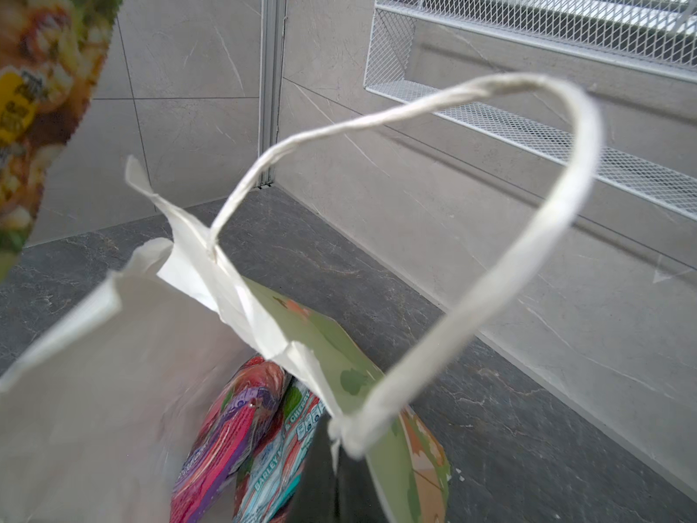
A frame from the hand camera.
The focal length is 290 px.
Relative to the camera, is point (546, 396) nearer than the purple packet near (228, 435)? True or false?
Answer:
False.
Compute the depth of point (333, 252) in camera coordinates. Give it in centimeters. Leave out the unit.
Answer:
59.6
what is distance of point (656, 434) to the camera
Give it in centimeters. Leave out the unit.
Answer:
41.5
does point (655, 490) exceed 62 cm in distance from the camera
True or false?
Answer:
False.
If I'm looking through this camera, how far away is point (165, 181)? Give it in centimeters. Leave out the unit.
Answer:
62.2
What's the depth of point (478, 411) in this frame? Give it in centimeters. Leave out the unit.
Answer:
40.3
